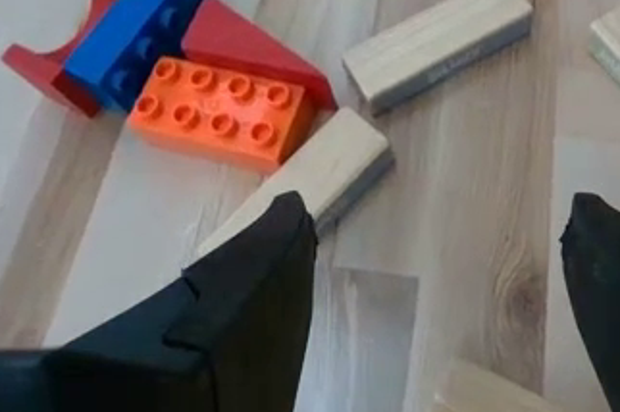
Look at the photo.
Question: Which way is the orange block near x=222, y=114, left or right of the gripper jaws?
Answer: left

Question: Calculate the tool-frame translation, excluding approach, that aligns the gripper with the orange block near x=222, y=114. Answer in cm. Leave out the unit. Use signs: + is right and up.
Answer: (-6.9, -2.3)

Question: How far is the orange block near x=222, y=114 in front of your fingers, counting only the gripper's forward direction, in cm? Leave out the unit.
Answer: 12.3

